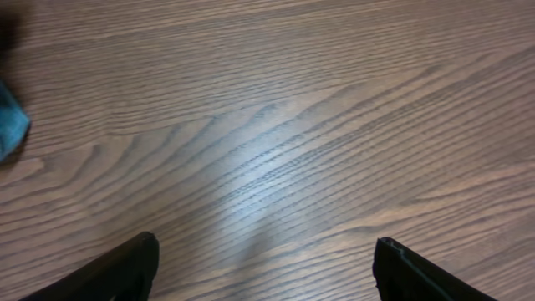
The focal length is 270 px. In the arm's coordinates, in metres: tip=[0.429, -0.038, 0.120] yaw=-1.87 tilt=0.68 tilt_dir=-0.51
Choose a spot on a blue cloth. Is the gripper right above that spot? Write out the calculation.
Blue cloth: at (13, 118)
Where the gripper would land: (239, 225)
Gap right in the picture ≈ -0.168 m
Gap up in the picture ≈ 0.075 m
Picture right, in the arm's axes = (cos(yaw), sin(yaw)) = (cos(-1.87), sin(-1.87)) = (-0.295, -0.956)
Picture up, in the arm's axes = (-sin(yaw), cos(yaw)) = (0.956, -0.295)
Move = gap right × picture right + gap up × picture up = -0.168 × (-0.295, -0.956) + 0.075 × (0.956, -0.295) = (0.121, 0.138) m
New position = tip + move = (0.429, -0.038) + (0.121, 0.138) = (0.550, 0.100) m
Length of the move = √(0.121² + 0.138²) = 0.184 m
Lined up (within 0.02 m)? 0.184 ≥ 0.02, so no
